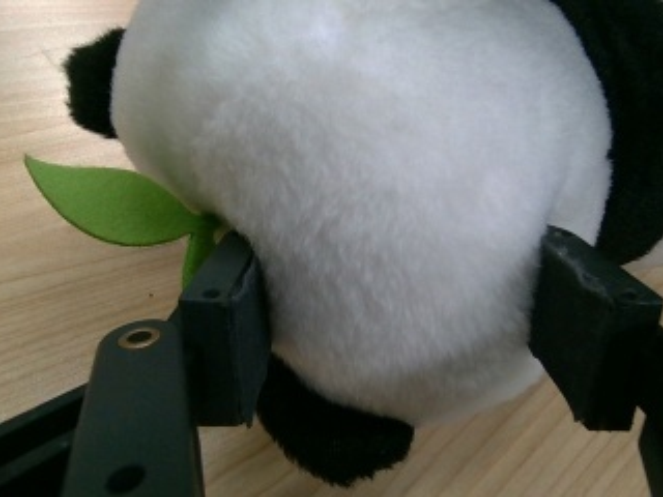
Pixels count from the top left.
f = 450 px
Operator: What distance is the white-and-black plush panda at 367,197 from the camera at?
Robot: 9.0 cm.
Operator: how far away is the spot at pixel 168,164 from the white-and-black plush panda at 367,197
Robot: 5.3 cm.
Operator: Order the spot at pixel 481,466 and the spot at pixel 164,224 by distance to the camera: which is closest?
Robot: The spot at pixel 481,466.
Operator: Which of the two, the spot at pixel 168,164 or the spot at pixel 612,421, is further from the camera?
Robot: The spot at pixel 168,164.
Operator: How far off is the spot at pixel 353,305 from whoever took this picture?
Robot: 9.5 cm.
Operator: depth of the spot at pixel 9,145
Robot: 17.5 cm.
Operator: How far away from the viewer does the spot at pixel 79,278 sit?
Robot: 15.0 cm.
Operator: Based on this photo, what's the distance between the spot at pixel 9,145 and the spot at pixel 481,466?
Robot: 20.6 cm.
